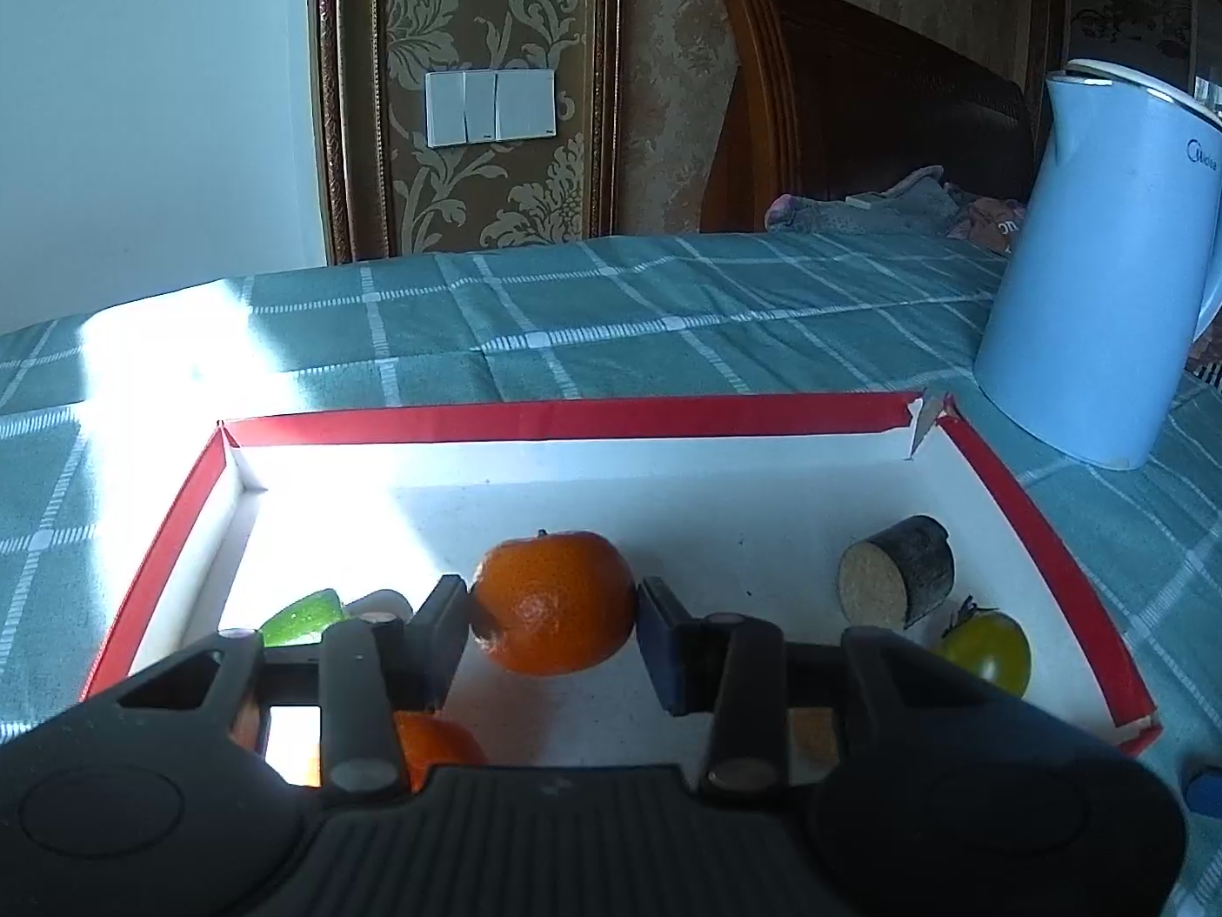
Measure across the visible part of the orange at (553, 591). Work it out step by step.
Physical size ≈ 3.1 cm
Endpoints: (553, 533), (553, 674)
Size in the image = 674 − 533 = 141 px
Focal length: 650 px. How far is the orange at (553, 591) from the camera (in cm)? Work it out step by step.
Distance = focal length × physical size ÷ size in the image = 650 × 3.1 ÷ 141 = 14.3 cm
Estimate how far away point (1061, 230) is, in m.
0.27
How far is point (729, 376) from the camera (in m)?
0.35
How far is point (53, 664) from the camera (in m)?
0.17
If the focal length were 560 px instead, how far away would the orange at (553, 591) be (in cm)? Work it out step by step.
Distance = focal length × physical size ÷ size in the image = 560 × 3.1 ÷ 141 = 12.3 cm
